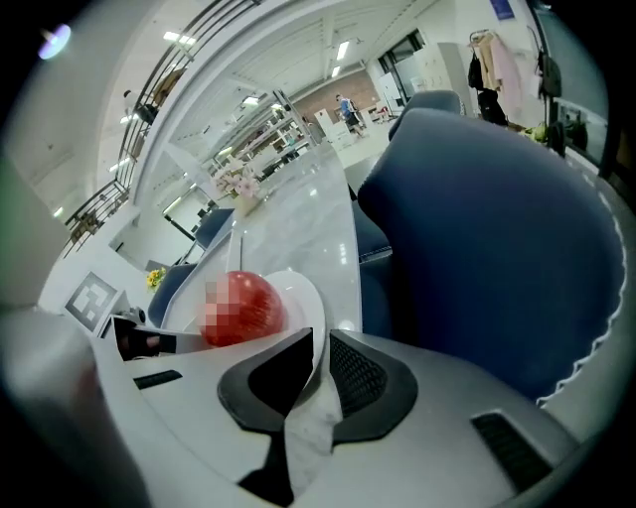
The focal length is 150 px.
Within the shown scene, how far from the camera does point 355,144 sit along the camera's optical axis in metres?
3.483

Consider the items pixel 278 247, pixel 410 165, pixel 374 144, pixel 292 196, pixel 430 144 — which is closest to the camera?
pixel 430 144

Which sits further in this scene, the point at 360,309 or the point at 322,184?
the point at 322,184

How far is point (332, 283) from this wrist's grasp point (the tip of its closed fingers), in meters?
0.055

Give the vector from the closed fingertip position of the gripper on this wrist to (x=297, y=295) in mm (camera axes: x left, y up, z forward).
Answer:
(14, 15, 39)

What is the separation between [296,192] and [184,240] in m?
5.840

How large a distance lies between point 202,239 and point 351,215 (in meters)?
0.844

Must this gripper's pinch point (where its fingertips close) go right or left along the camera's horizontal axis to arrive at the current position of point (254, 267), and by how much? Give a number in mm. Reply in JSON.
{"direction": "left", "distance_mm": 105}

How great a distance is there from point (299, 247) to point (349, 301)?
4.56 inches

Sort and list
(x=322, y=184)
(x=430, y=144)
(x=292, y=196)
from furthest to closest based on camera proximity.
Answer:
1. (x=292, y=196)
2. (x=322, y=184)
3. (x=430, y=144)

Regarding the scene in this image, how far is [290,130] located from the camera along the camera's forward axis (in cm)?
207.9

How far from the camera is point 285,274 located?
16.5 cm

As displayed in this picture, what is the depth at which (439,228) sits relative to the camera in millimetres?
133

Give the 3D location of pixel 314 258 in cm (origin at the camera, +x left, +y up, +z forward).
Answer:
(0.6, -0.1, 18.7)

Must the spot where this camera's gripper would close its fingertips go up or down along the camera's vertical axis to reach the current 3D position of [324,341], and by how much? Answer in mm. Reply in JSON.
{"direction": "down", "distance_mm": 20}

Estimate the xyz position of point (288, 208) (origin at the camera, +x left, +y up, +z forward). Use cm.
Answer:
(7.0, 11.3, 33.3)

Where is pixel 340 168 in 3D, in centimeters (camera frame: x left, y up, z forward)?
(-5.2, 22.0, 33.4)

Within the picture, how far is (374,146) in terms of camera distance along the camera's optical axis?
9.157 ft

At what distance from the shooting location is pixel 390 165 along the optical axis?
0.199 m

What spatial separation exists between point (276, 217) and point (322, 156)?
35.8 cm

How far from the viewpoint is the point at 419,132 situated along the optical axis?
0.129m

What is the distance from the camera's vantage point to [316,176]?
1.261ft

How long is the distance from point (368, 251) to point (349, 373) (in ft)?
1.457

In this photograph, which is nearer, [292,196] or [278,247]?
[278,247]

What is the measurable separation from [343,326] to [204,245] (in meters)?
0.855

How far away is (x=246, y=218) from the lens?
0.487m
